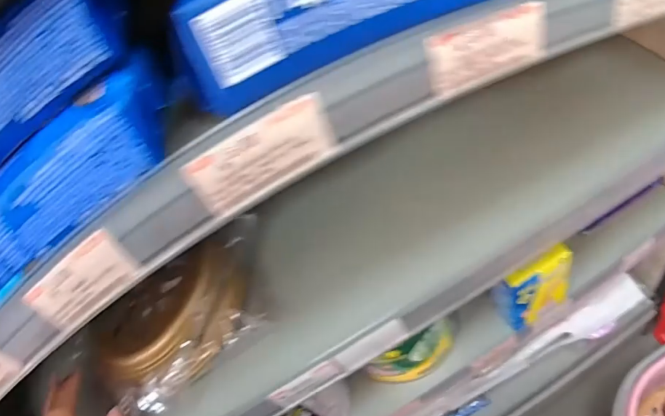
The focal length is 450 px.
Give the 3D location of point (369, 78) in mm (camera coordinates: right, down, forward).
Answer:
(12, -50, 170)

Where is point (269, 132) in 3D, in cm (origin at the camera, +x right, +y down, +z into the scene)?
(-2.5, -2.8, 16.8)

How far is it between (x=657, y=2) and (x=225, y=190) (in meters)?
0.241

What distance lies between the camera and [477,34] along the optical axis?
0.555 feet

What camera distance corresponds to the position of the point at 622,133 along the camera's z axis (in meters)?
0.335

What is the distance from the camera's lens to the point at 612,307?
0.537 metres

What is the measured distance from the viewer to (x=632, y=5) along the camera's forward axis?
0.179 metres

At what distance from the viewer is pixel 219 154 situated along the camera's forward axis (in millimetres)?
166

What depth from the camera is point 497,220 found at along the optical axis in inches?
13.03

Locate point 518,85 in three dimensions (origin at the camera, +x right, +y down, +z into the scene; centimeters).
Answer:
(18.0, -12.7, 41.2)

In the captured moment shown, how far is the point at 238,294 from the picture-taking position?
343mm

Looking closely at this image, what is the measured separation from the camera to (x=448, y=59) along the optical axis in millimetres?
175

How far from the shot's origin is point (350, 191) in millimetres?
380
